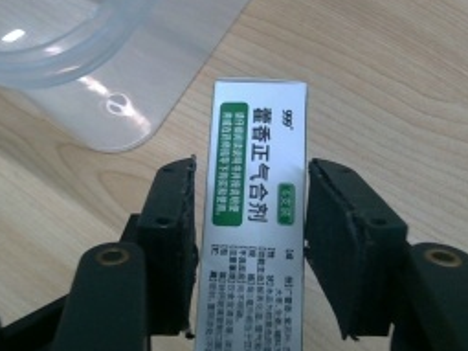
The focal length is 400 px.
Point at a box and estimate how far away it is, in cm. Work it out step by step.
Location: (248, 304)
Opposite edges: (205, 232), (302, 233)
Size in pixels = √((302 - 205)² + (233 - 232)²) = 97 px
Real size ≈ 2.3 cm
Distance = focal length · real size / size in pixels = 400 · 2.3 / 97 = 9.5 cm
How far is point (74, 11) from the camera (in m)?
0.24
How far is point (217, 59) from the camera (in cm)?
22.5
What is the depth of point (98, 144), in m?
0.21
